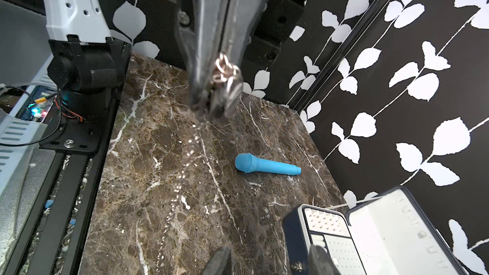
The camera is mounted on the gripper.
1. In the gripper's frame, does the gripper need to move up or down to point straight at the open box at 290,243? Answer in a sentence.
In the gripper's frame, the vertical direction toward the open box at 290,243 is down.
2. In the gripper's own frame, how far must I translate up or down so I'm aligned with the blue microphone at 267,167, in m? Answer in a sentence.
The up/down offset of the blue microphone at 267,167 from the tool axis, in the tool frame, is 0.204 m down.
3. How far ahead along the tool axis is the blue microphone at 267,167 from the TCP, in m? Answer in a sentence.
Moving straight along its axis, the tool tip reaches the level of the blue microphone at 267,167 after 0.383 m.
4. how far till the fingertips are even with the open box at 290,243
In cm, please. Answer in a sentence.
The along-axis distance from the fingertips to the open box at 290,243 works out to 23.2 cm.
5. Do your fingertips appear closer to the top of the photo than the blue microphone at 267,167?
No.
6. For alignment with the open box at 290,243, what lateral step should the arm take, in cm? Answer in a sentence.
The side offset from the fingertips to the open box at 290,243 works out to 5.0 cm to the right.
